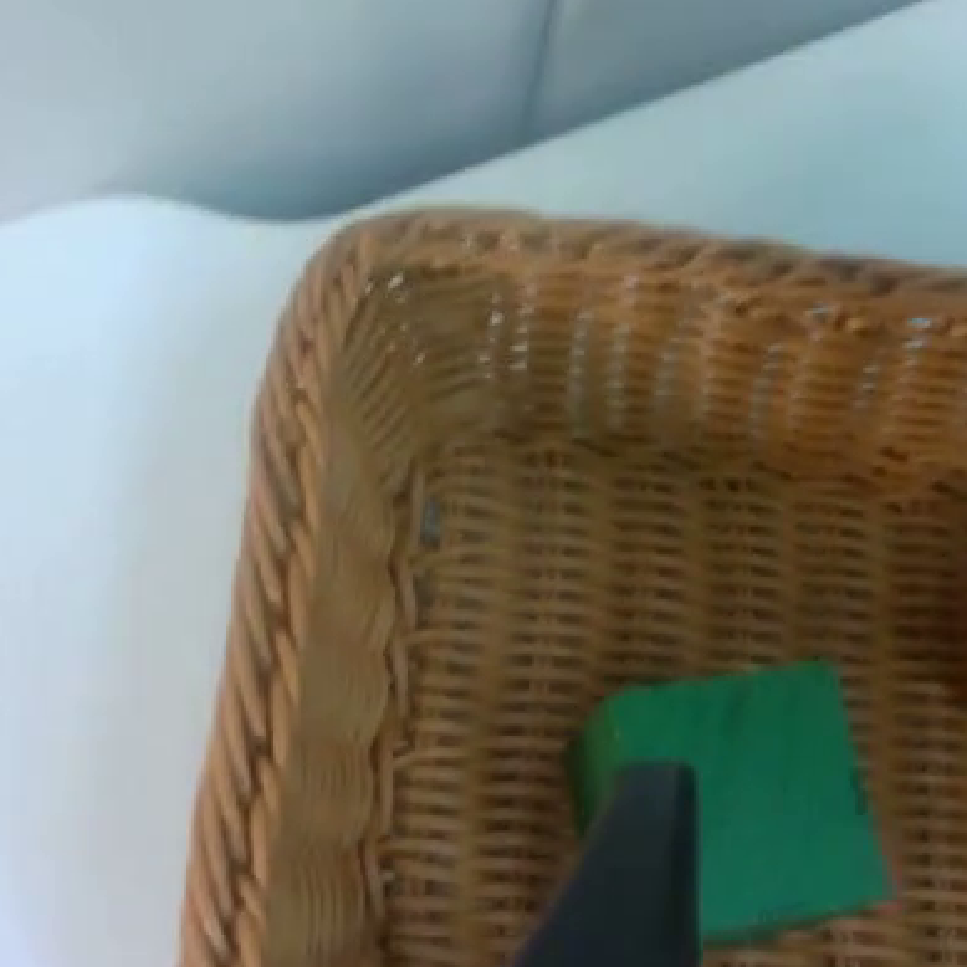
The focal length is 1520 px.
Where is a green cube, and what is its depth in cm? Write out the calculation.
Position in the image: (789, 846)
Endpoints: (691, 682), (755, 935)
Span in the image = √((755 - 691)² + (935 - 682)²) = 261 px
True span ≈ 4.9 cm
Distance from the camera = focal length × true span / span in the image = 1520 × 4.9 / 261 = 28.5 cm
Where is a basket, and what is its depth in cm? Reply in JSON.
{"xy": [572, 461], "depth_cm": 37.3}
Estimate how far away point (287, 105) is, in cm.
39.5
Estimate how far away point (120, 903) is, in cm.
32.4
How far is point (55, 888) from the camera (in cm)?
32.2
